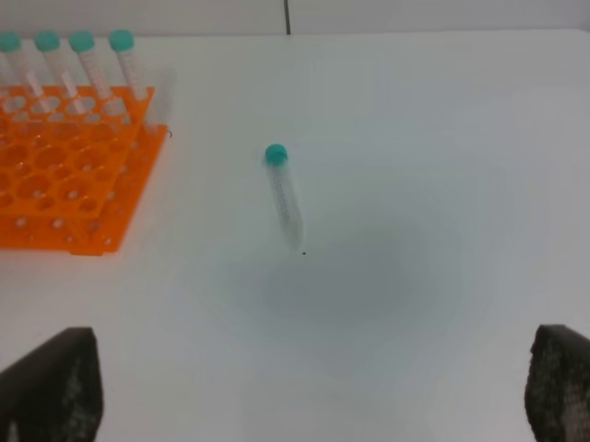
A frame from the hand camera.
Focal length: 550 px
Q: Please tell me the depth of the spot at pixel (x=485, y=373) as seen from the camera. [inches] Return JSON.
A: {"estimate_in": 15.7}
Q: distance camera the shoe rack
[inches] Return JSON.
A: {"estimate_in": null}
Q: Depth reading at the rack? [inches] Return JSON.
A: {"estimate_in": 19.8}
